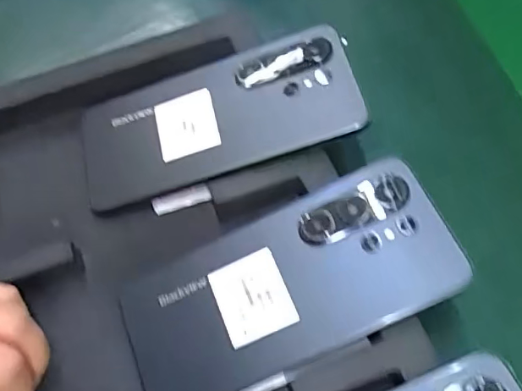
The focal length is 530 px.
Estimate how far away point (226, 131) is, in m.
0.307
